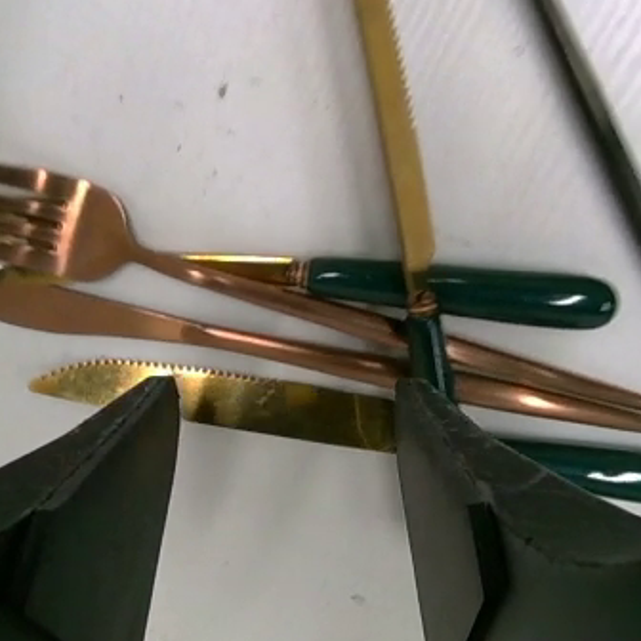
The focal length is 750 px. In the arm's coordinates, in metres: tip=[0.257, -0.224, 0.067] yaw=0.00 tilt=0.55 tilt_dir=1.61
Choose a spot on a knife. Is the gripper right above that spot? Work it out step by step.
Knife: pixel (218, 397)
Where the gripper would land: (293, 305)
Error right in the picture ≈ -0.022 m
Error up in the picture ≈ -0.030 m
Picture right, in the arm's axes = (cos(yaw), sin(yaw)) = (cos(0.00), sin(0.00)) = (1.000, 0.000)
Picture up, in the arm's axes = (-sin(yaw), cos(yaw)) = (0.000, 1.000)
Move = error right * picture right + error up * picture up = -0.022 * (1.000, 0.000) + (-0.030) * (0.000, 1.000) = (-0.022, -0.030) m
New position = tip + move = (0.257, -0.224) + (-0.022, -0.030) = (0.235, -0.254) m
Distance to move = sqrt((-0.022)^2 + (-0.030)^2) = 0.037 m
Lined up (within 0.02 m)? 0.037 >= 0.02, so no
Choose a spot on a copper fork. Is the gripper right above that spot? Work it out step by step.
Copper fork: pixel (58, 226)
Where the gripper would land: (293, 305)
Error right in the picture ≈ -0.062 m
Error up in the picture ≈ 0.021 m
Picture right, in the arm's axes = (cos(yaw), sin(yaw)) = (cos(0.00), sin(0.00)) = (1.000, 0.000)
Picture up, in the arm's axes = (-sin(yaw), cos(yaw)) = (0.000, 1.000)
Move = error right * picture right + error up * picture up = -0.062 * (1.000, 0.000) + 0.021 * (0.000, 1.000) = (-0.062, 0.021) m
New position = tip + move = (0.257, -0.224) + (-0.062, 0.021) = (0.195, -0.203) m
Distance to move = sqrt((-0.062)^2 + 0.021^2) = 0.065 m
Lined up (within 0.02 m)? 0.065 >= 0.02, so no
